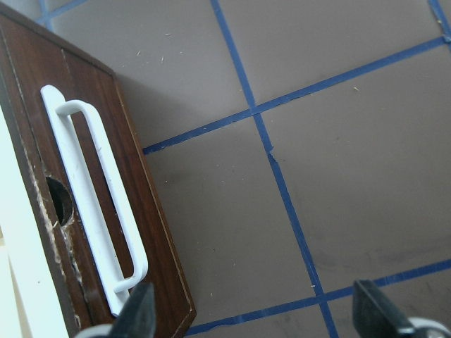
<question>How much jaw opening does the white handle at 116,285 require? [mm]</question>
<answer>Approximately 39 mm.</answer>
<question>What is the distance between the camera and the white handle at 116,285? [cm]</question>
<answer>Approximately 26.6 cm.</answer>
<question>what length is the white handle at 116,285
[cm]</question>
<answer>Approximately 16.2 cm.</answer>
